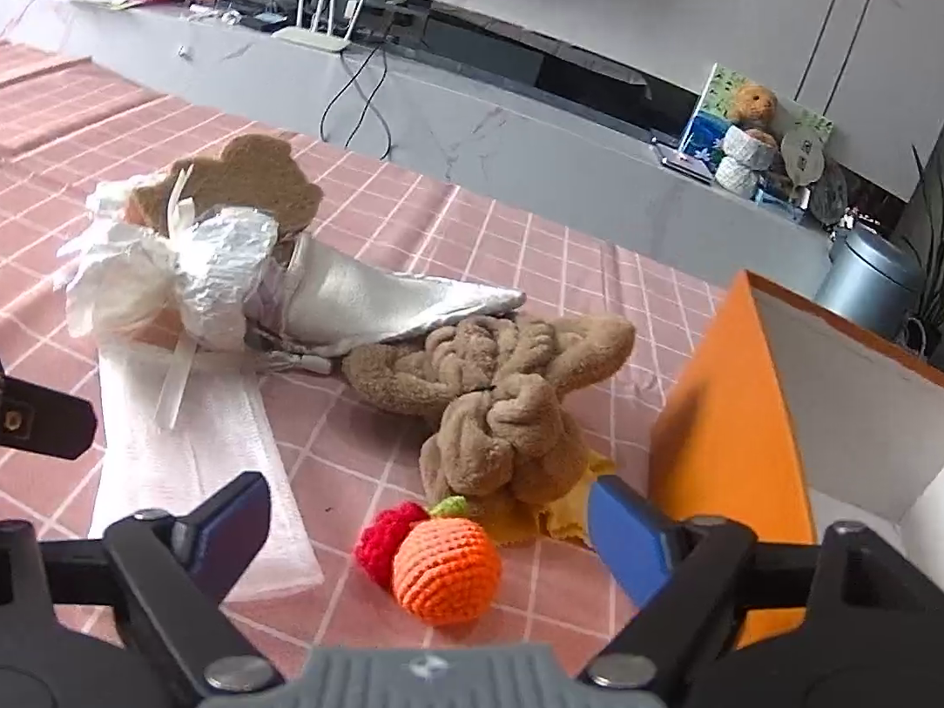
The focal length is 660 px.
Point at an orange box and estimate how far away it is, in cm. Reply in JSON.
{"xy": [759, 436], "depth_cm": 21.3}
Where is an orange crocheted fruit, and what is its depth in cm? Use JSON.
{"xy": [445, 563], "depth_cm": 21.5}
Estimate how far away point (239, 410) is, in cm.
28.2
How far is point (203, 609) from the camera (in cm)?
7.3
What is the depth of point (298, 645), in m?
0.206
